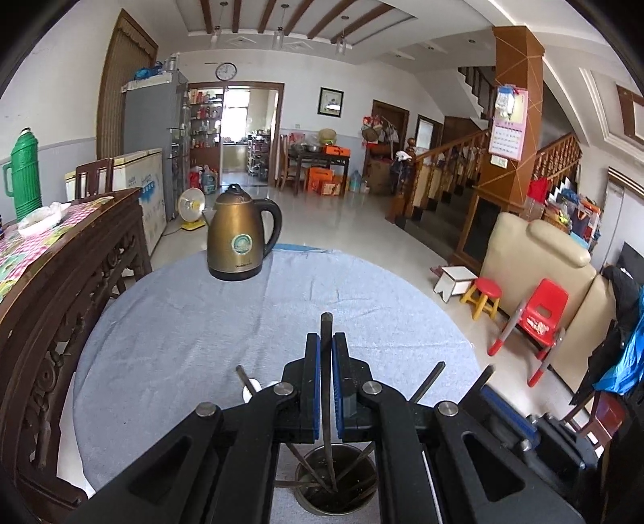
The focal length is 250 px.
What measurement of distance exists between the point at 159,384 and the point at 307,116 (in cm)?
469.4

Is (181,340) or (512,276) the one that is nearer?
(181,340)

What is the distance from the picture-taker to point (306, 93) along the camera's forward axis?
3.571 m

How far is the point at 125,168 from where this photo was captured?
3.445 ft

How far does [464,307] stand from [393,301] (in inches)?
56.71

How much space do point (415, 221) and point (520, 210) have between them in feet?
4.905

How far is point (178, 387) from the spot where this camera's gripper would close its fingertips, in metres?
0.333

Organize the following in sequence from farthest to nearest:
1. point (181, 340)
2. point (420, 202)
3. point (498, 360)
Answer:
1. point (420, 202)
2. point (498, 360)
3. point (181, 340)

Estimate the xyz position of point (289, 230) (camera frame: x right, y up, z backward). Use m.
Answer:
(-0.342, 0.483, -2.546)

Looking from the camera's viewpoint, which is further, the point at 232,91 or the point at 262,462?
the point at 232,91

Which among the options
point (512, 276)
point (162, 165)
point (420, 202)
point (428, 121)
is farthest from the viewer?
point (428, 121)

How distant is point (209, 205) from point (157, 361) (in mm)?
3119

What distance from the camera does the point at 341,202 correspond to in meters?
3.828

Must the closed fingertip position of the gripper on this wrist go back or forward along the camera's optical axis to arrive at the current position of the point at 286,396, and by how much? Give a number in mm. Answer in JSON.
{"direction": "back", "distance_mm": 56}

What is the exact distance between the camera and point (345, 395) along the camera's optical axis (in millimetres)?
77

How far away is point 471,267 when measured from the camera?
79.42 inches

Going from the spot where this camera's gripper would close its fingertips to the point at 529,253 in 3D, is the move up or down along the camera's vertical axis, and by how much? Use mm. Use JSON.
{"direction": "up", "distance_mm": 198}

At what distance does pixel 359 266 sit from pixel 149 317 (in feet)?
1.938

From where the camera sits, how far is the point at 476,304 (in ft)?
5.544

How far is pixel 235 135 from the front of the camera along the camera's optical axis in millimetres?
3805

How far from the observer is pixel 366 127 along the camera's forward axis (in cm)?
427.8

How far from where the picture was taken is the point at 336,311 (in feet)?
1.804

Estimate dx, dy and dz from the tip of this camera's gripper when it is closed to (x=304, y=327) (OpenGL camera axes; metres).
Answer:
(-0.036, -0.068, -0.361)

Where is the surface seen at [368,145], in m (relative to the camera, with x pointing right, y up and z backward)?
(0.949, 2.683, -4.514)

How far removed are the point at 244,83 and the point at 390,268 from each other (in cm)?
389.2

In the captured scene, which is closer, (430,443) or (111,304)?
(430,443)

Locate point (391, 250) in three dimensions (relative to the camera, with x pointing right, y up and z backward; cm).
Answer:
(71.5, 26.2, -245.0)
